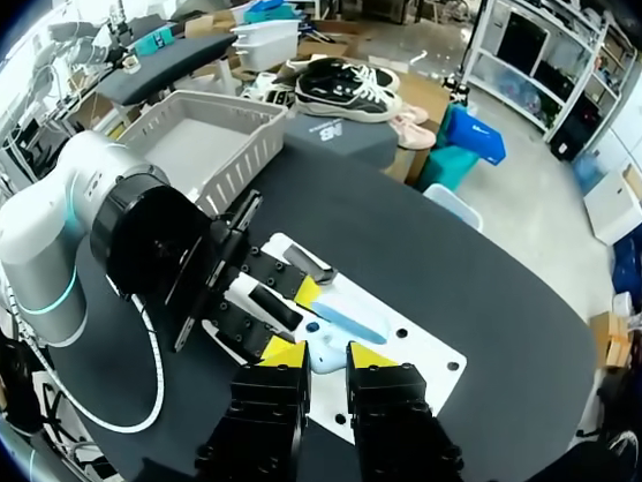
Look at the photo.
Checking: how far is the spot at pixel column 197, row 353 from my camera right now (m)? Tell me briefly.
The depth is 0.255 m.
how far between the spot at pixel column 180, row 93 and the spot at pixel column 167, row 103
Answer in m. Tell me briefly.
I get 0.036 m.
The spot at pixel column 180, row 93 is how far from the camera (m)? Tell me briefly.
Roughly 0.414 m.
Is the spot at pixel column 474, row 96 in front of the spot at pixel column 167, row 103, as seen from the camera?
no
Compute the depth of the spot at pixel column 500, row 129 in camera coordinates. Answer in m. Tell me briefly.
About 1.671 m.
